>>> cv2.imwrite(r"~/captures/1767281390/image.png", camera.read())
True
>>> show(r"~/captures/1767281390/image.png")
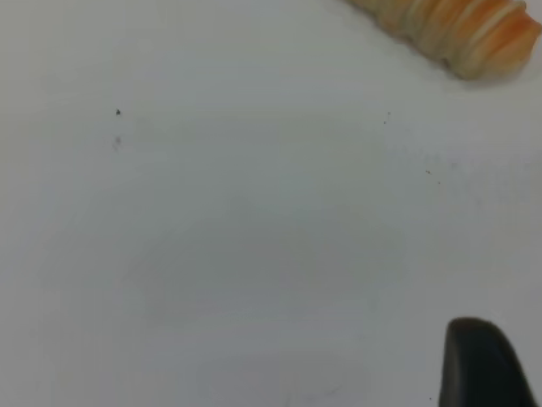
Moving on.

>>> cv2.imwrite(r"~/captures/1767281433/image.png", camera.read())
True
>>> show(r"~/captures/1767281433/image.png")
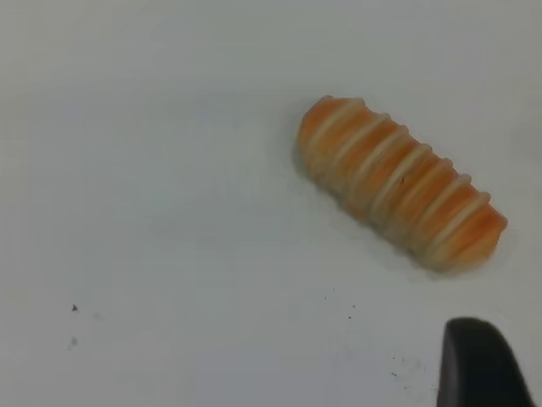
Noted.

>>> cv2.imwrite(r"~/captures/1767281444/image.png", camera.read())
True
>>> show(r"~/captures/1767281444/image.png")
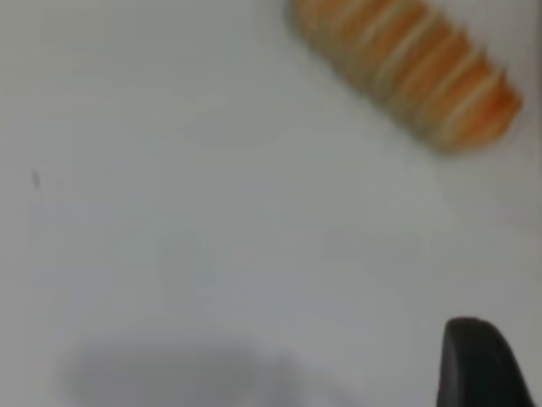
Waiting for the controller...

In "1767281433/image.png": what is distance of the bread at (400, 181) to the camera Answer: Maybe 488 mm.
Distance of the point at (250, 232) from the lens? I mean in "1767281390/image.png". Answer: Roughly 465 mm from the viewpoint.
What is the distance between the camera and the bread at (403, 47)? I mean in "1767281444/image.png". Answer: The depth is 428 mm.
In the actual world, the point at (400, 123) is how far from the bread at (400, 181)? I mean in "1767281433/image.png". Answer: Roughly 78 mm.
